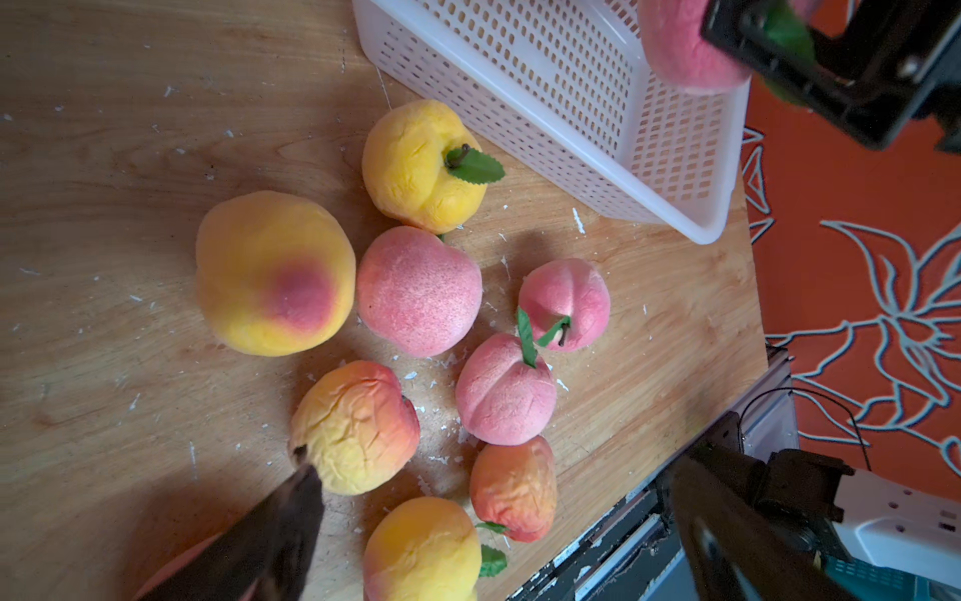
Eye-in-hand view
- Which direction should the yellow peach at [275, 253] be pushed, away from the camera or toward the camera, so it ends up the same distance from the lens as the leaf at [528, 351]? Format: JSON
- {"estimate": "away from the camera"}
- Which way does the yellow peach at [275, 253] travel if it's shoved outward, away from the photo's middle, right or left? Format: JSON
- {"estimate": "left"}
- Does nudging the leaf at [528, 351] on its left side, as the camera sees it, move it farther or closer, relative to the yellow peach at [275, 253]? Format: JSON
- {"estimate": "farther"}
